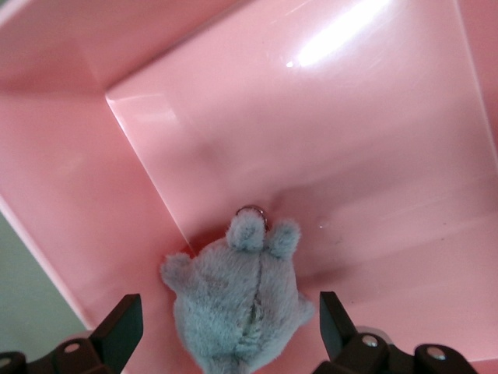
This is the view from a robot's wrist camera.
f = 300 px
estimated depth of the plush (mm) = 177
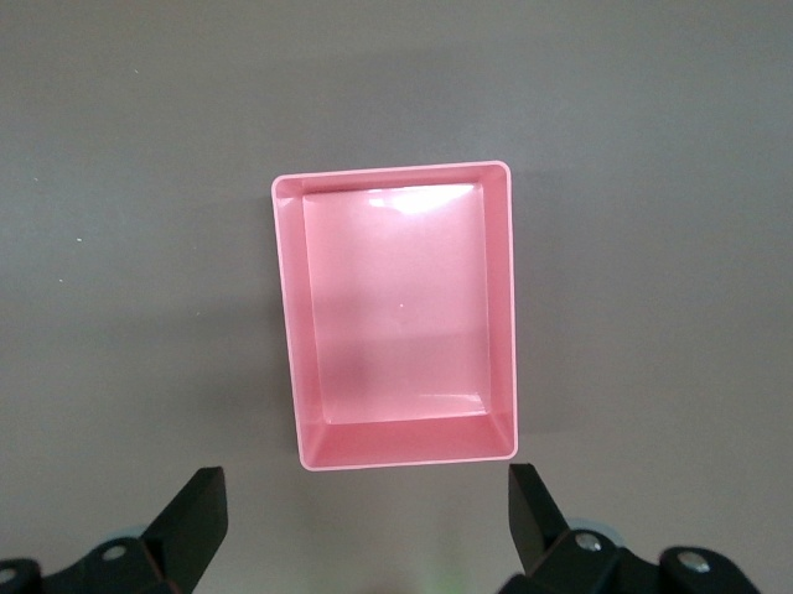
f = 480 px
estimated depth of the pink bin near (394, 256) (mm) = 592
